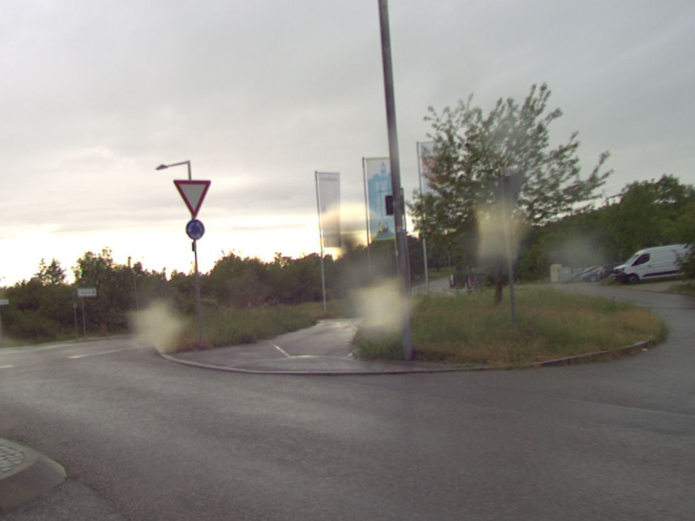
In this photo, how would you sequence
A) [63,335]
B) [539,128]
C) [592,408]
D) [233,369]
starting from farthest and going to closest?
[63,335] > [539,128] > [233,369] > [592,408]

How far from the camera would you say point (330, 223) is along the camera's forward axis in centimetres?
3906

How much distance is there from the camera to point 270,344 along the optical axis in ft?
52.2

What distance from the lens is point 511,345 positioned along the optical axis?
1096cm

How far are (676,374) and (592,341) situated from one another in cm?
204

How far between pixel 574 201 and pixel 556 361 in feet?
45.8

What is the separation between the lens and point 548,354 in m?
10.9

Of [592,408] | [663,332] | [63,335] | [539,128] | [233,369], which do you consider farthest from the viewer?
[63,335]

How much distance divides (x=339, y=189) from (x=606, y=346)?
93.7ft

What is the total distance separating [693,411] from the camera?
24.5 ft

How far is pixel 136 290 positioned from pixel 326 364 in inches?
2187

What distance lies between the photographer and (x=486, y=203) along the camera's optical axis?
79.3ft

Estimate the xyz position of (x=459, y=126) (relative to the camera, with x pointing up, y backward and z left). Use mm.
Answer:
(4205, -24077, -3502)

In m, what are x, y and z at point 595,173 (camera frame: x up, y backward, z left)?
(2.64, -23.99, -7.60)

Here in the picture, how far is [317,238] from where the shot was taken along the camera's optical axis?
3830 centimetres

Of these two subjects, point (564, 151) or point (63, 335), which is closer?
point (564, 151)

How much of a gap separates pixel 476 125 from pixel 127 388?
18.8 m

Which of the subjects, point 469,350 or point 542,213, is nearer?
point 469,350

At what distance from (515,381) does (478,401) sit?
4.30ft

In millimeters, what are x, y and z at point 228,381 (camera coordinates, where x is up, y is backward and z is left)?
(-1625, -9680, 1651)

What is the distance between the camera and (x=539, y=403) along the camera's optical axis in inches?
310

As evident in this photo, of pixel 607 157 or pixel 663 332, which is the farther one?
pixel 607 157

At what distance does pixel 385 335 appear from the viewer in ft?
42.2
